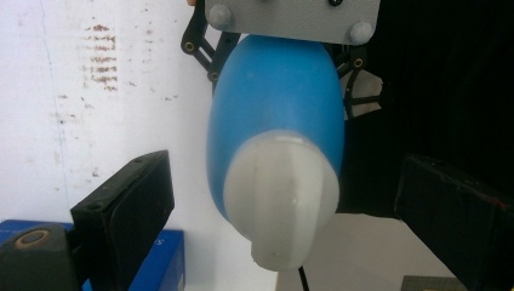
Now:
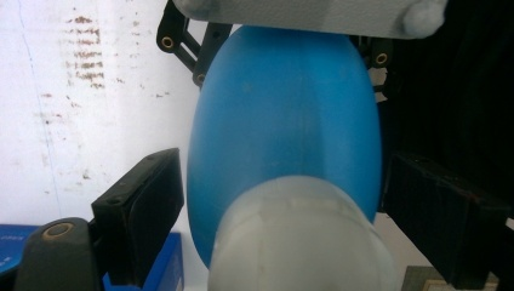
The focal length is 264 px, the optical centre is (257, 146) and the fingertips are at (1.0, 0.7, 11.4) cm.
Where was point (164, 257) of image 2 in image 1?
[166, 253]
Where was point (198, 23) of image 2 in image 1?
[214, 32]
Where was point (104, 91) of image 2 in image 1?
[117, 94]
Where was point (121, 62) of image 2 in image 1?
[134, 67]
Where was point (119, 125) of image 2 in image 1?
[129, 126]
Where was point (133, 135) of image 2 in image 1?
[142, 135]
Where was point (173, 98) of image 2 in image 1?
[181, 101]
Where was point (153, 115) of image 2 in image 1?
[161, 117]
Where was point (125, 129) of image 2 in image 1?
[134, 129]
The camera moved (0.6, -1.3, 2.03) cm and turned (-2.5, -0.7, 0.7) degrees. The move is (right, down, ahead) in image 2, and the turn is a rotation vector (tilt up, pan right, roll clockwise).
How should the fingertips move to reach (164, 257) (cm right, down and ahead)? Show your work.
Same point in image 1: (166, 253)
Lens distortion: small
Without the rotation = (166, 253) rotated by (2.5, 0.7, -0.7) degrees = (172, 240)
Disparity in y = 240 − 257 = -17 px
Pixels from centre = 240 − 146 = 94 px
Depth = (focal length × move down − pixels from centre × move ahead) ÷ disparity = (264 × (-1.3) − 94 × 2.03) ÷ (-17) = (-343.2 − 190.82) ÷ (-17) = -534.02 ÷ (-17) = 31.4 cm
Right of the camera = (x − centre x) × depth ÷ focal length = (164 − 257) × 31.4 ÷ 264 = -11.1 cm
Down from the camera = (y − centre y) × depth ÷ focal length = (257 − 146) × 31.4 ÷ 264 = 13.2 cm
From the fingertips = (right, down, depth) − fingertips = (-11.1, 13.2, 31.4) − (1.0, 0.7, 11.4) = (-12.1, 12.5, 20.0) cm
Is that point where the fingertips would close? no
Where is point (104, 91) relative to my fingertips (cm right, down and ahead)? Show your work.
Same point in image 1: (117, 94)
Lens distortion: small
Without the rotation = (117, 94) rotated by (2.5, 0.7, -0.7) degrees = (119, 84)
Disparity in x = 119 − 104 = 15 px
Pixels from centre = 119 − 257 = -138 px
Depth = (focal length × move right − pixels from centre × move ahead) ÷ disparity = (264 × 0.6 − (-138) × 2.03) ÷ 15 = (158.4 − (-280.14)) ÷ 15 = 438.54 ÷ 15 = 29.2 cm
Right of the camera = (x − centre x) × depth ÷ focal length = (104 − 257) × 29.2 ÷ 264 = -16.9 cm
Down from the camera = (y − centre y) × depth ÷ focal length = (91 − 146) × 29.2 ÷ 264 = -6.1 cm
From the fingertips = (right, down, depth) − fingertips = (-16.9, -6.1, 29.2) − (1.0, 0.7, 11.4) = (-17.9, -6.8, 17.8) cm
Is that point where the fingertips would close? no
